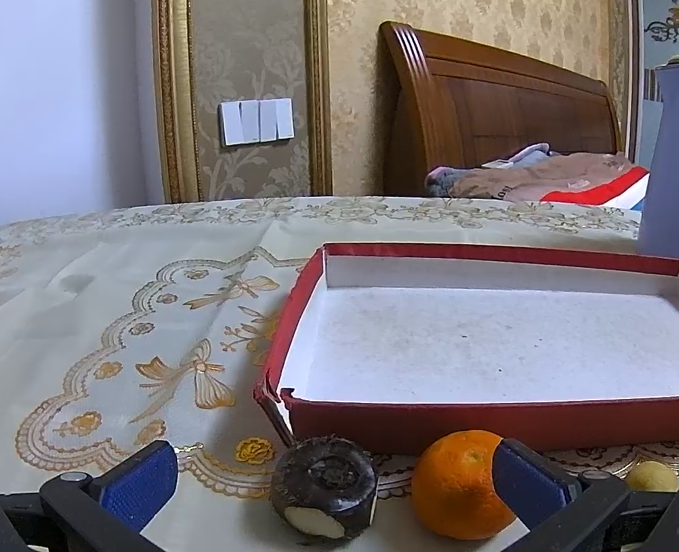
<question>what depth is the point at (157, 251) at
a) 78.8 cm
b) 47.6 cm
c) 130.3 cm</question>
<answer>b</answer>
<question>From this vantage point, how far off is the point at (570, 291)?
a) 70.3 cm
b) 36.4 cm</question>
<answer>b</answer>
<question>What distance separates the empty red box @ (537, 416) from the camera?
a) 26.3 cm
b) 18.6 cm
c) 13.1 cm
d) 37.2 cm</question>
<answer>b</answer>
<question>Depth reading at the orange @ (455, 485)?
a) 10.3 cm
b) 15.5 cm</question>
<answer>b</answer>
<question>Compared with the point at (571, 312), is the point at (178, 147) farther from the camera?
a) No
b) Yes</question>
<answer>b</answer>
